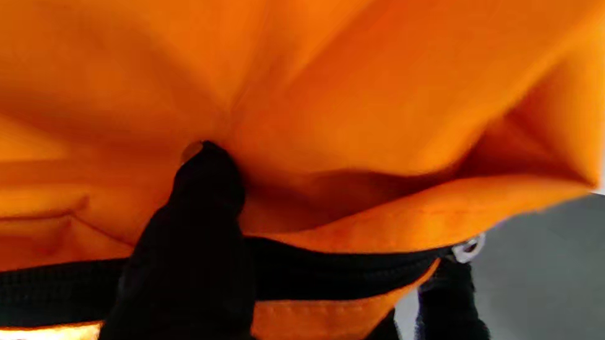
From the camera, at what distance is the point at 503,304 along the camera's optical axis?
1.641 ft

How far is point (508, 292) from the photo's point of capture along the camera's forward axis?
0.50 meters

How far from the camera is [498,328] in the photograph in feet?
1.61

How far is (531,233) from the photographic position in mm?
519

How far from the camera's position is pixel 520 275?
0.50 m

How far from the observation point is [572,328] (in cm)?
44.4

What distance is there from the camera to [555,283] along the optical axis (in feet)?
1.56

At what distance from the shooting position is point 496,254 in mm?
534

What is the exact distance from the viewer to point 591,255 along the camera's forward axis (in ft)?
1.53

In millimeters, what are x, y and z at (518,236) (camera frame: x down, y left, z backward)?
(101, -327, -527)
